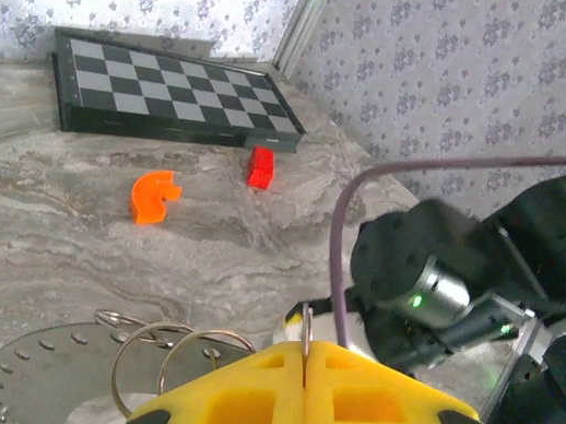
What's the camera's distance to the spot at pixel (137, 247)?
46.0 cm

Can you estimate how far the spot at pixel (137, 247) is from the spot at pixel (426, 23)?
66.7 cm

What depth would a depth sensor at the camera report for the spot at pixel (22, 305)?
37.0 cm

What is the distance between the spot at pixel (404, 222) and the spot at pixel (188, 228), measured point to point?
31.8 cm

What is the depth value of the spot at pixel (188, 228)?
51.0 cm

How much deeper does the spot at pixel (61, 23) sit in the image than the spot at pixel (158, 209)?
12.6 cm

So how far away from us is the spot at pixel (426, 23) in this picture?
79.1 cm

